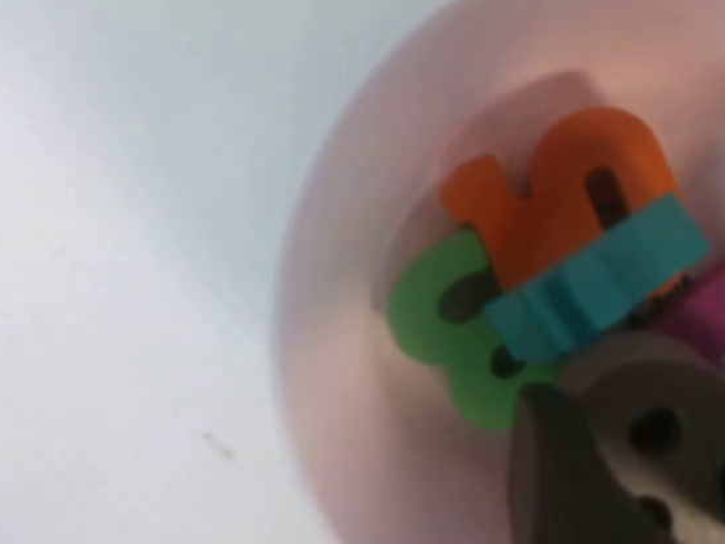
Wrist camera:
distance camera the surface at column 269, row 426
About 7.8 in.
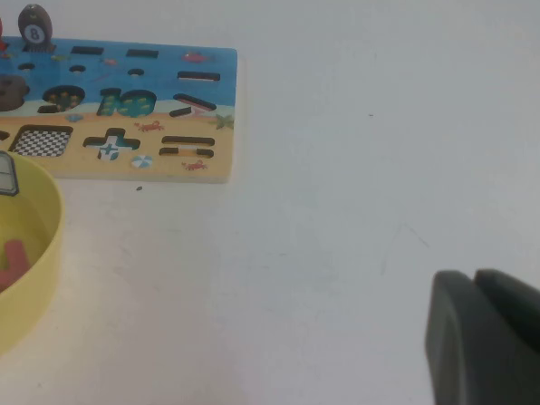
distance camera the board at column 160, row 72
About 18.1 in.
